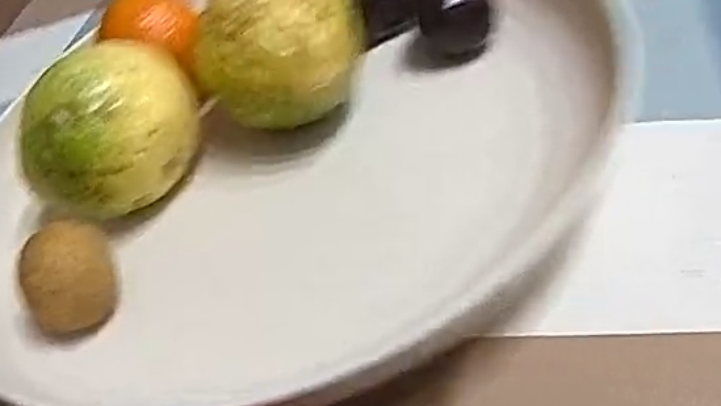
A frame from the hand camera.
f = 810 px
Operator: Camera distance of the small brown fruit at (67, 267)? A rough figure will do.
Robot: 192 mm.
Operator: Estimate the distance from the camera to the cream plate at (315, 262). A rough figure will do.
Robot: 190 mm.
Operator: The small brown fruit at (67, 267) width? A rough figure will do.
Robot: 24 mm.
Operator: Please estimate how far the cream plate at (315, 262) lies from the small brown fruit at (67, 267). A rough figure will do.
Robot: 60 mm.
